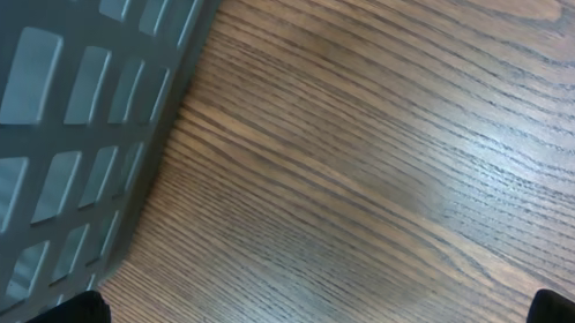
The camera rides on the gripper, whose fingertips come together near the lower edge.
(1) Is the gripper lined up with the grey plastic basket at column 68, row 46 to within 5cm? Return JSON.
Solution: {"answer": false}
(2) how far ahead of the gripper tips is the grey plastic basket along its axis
Use cm. Return JSON.
Solution: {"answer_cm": 4.4}
